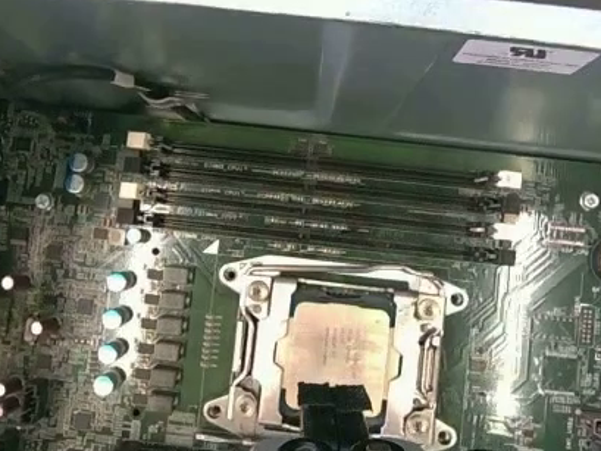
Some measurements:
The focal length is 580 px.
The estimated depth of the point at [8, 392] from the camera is 0.236 m.
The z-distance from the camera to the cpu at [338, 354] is 0.238 m.
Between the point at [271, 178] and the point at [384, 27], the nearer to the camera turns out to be the point at [384, 27].
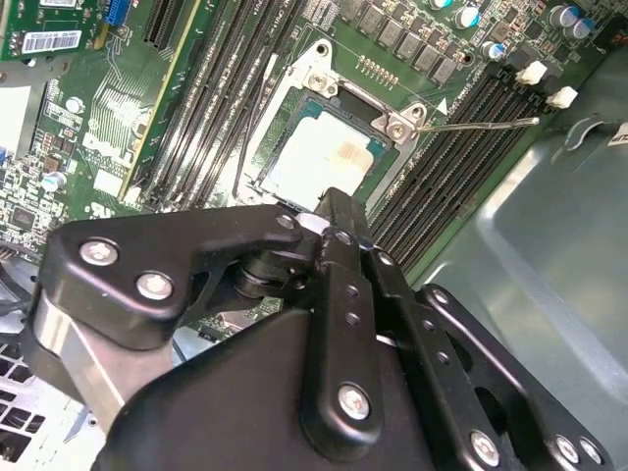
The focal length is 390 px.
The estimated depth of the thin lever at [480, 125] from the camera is 0.197 m.
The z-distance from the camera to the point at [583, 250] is 0.156 m.
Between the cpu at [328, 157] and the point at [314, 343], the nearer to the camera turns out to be the point at [314, 343].
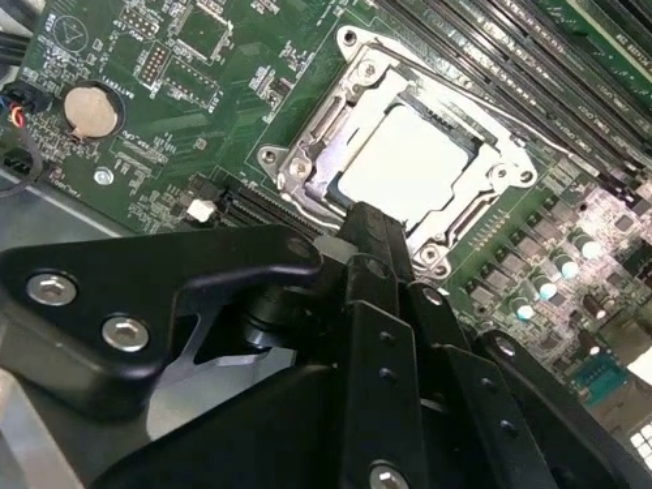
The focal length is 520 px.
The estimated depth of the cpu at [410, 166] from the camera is 0.212 m.
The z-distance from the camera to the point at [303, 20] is 0.195 m.
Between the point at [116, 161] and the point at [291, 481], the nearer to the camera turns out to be the point at [291, 481].
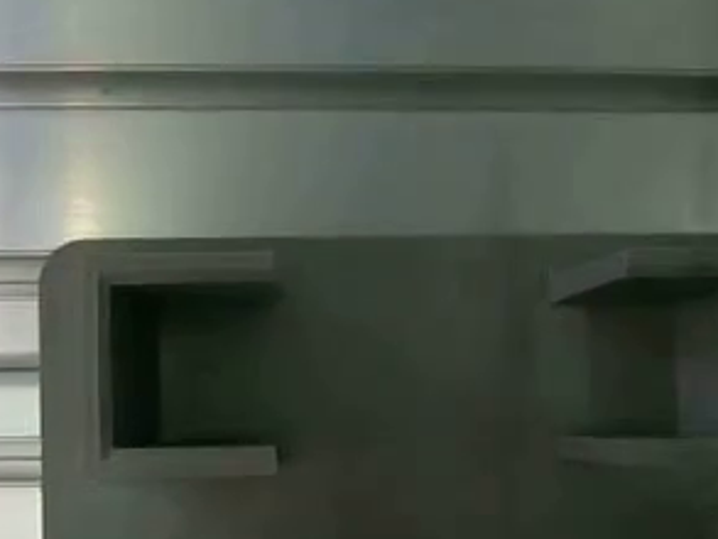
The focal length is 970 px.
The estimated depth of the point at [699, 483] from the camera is 0.208 m.
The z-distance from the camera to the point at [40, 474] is 0.196 m.
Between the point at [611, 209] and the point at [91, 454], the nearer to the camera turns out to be the point at [91, 454].
